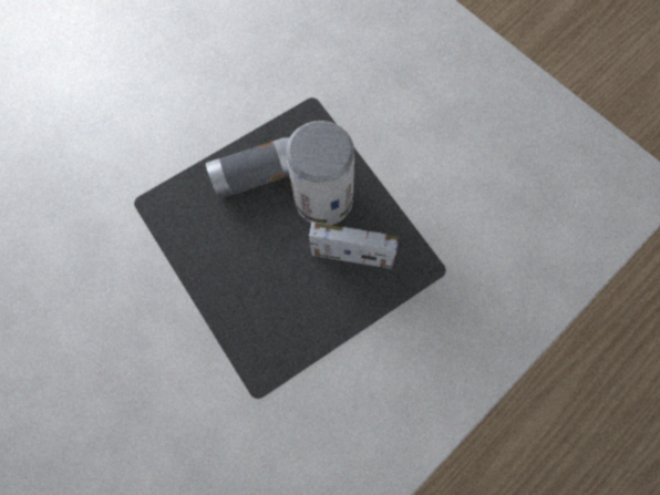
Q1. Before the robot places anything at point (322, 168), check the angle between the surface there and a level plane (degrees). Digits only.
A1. 0

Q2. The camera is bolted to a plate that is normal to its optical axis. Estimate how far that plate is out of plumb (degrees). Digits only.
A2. 71

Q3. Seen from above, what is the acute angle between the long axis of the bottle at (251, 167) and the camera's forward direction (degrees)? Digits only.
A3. 74

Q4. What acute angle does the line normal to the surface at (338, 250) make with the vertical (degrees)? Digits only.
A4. 90

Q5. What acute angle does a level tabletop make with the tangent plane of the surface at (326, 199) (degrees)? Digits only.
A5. 90

